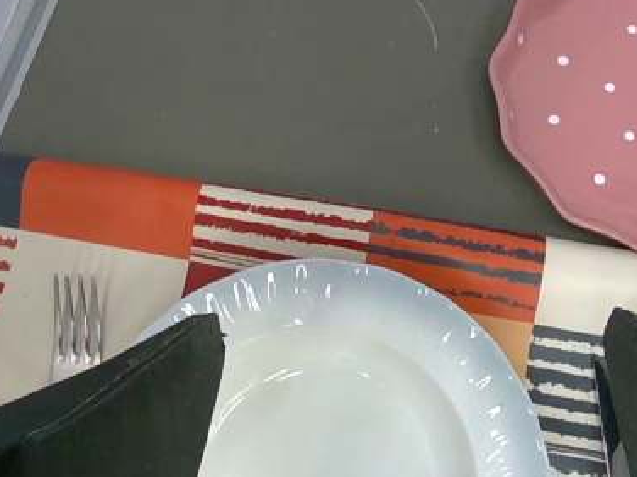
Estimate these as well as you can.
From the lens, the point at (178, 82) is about 40.5 cm away.
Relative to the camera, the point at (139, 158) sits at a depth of 39.0 cm.
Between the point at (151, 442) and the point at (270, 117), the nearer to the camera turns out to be the point at (151, 442).
